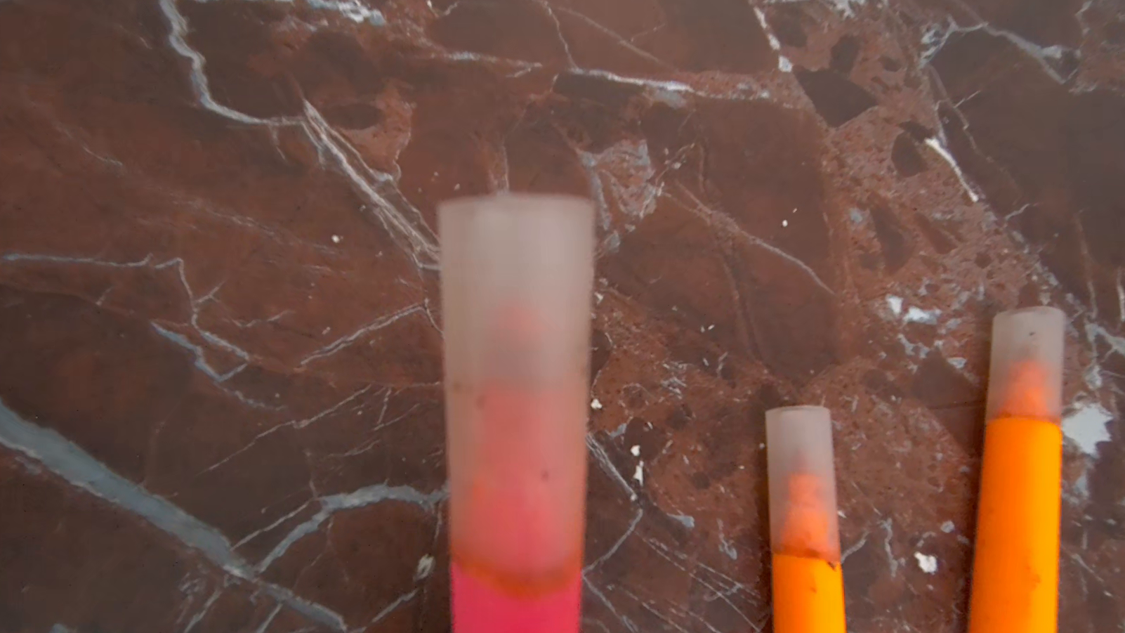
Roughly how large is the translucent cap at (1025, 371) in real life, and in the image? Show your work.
Actual size: about 3.3 cm
Edge pixels: (1023, 417), (1028, 308)
Size in the image = sqrt((1028 - 1023)^2 + (417 - 308)^2) = 109 px
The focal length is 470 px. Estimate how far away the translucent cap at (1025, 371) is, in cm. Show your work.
Depth = focal length * actual size / size in the image = 470 * 3.3 / 109 = 14.2 cm
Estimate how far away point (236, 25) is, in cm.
14.3
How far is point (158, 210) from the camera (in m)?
0.12
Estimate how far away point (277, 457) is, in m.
0.11
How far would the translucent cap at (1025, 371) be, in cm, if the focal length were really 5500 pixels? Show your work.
Depth = focal length * actual size / size in the image = 5500 * 3.3 / 109 = 166.5 cm
